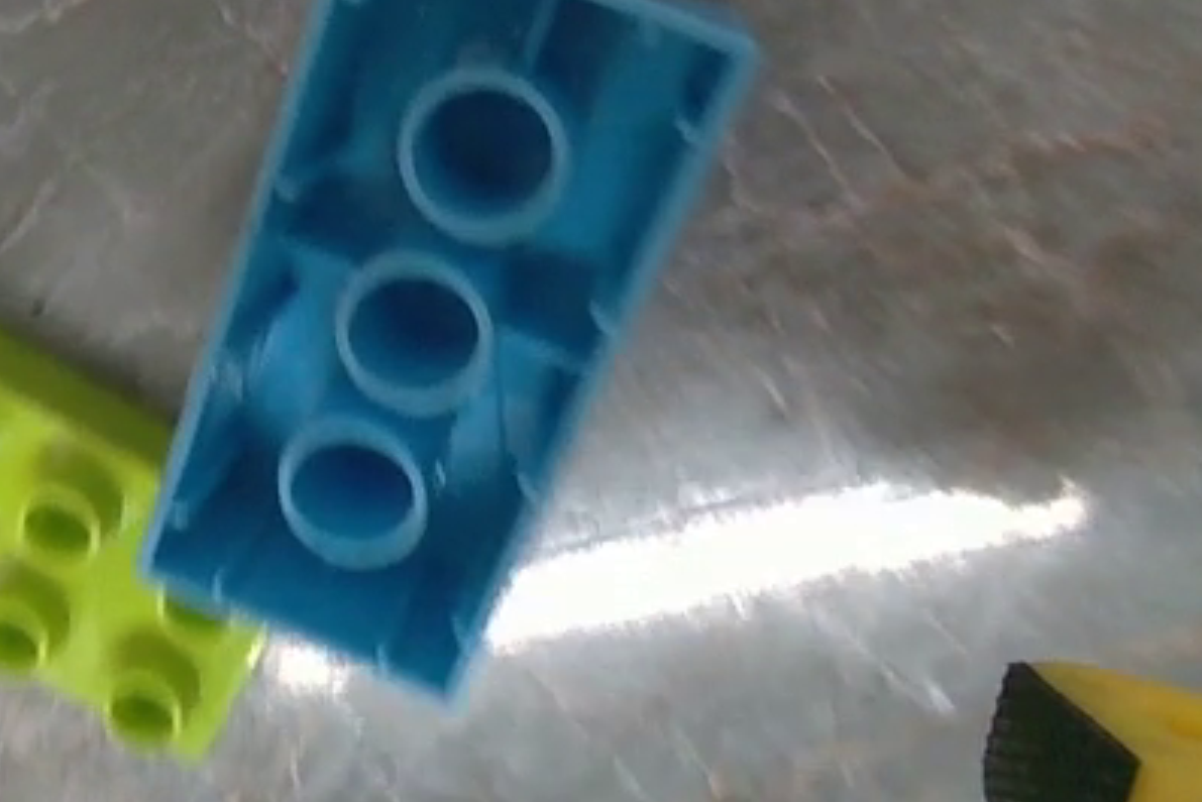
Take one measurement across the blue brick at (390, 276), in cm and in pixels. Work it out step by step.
True span: about 3.0 cm
Edges: (251, 223), (608, 359)
Apparent span = sqrt((608 - 251)^2 + (359 - 223)^2) = 382 px
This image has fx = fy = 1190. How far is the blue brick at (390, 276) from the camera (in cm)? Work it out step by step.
Distance = focal length * true span / apparent span = 1190 * 3.0 / 382 = 9.3 cm
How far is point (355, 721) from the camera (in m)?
0.14
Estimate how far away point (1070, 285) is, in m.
0.11
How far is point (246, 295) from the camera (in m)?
0.10
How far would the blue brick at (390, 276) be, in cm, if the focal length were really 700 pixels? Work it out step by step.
Distance = focal length * true span / apparent span = 700 * 3.0 / 382 = 5.5 cm
